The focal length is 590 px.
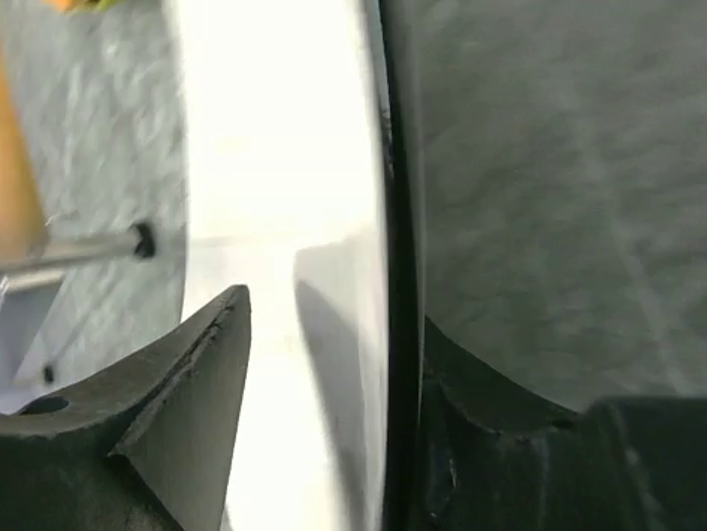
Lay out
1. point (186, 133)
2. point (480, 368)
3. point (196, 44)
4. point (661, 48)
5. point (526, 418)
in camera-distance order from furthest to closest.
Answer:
point (186, 133)
point (196, 44)
point (661, 48)
point (480, 368)
point (526, 418)

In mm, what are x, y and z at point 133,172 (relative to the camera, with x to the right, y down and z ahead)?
(-130, -55, 341)

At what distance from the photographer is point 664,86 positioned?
11.8cm

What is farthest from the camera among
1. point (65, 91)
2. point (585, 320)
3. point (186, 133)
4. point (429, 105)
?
point (65, 91)

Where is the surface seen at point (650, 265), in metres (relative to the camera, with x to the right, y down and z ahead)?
(0.064, 0.000, 0.128)

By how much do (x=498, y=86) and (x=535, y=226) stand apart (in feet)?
0.119

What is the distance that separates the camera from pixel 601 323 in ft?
0.458

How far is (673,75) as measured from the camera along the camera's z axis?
0.116 meters

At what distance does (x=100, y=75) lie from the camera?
1.155 ft

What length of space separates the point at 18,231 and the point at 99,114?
10.2 centimetres

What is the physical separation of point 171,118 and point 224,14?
0.330 ft

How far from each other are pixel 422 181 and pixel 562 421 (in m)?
0.112

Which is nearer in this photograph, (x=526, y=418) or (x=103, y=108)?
(x=526, y=418)

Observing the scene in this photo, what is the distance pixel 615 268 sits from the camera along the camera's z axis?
0.134 metres

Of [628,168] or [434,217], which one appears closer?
[628,168]

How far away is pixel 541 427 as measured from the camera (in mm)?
68

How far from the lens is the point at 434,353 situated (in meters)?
0.100

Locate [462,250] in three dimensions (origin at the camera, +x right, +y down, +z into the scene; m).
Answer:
(0.030, -0.004, 0.166)

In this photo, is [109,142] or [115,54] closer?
[115,54]

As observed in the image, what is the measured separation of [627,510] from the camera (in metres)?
0.033

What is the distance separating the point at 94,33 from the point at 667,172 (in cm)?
33.9

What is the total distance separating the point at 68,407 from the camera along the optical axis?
0.246 ft

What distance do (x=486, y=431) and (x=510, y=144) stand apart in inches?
3.93
